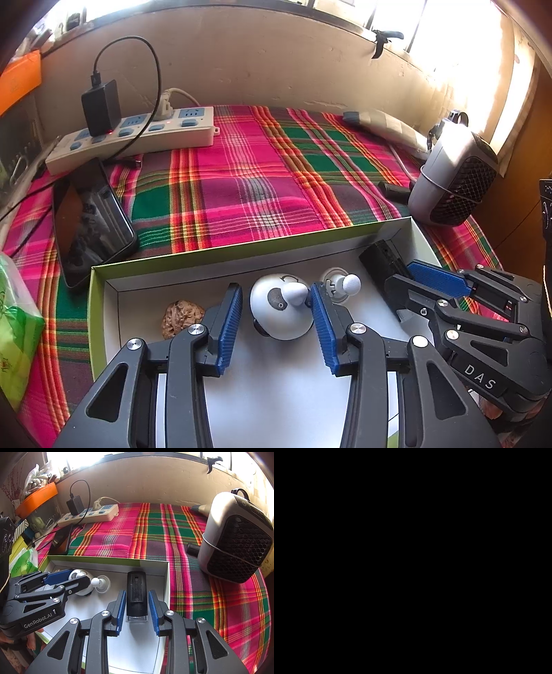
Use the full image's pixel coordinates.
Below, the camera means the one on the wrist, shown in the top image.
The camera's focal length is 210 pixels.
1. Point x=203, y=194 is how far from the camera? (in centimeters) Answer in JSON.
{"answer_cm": 17.7}
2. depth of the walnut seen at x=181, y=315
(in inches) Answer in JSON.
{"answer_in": 3.8}
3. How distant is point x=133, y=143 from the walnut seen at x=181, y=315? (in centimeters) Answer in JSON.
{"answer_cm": 20.9}
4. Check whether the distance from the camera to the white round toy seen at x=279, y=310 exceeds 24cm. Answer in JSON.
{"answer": false}
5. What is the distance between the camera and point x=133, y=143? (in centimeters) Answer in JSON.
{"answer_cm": 18.9}
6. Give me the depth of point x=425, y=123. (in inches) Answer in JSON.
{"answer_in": 18.2}
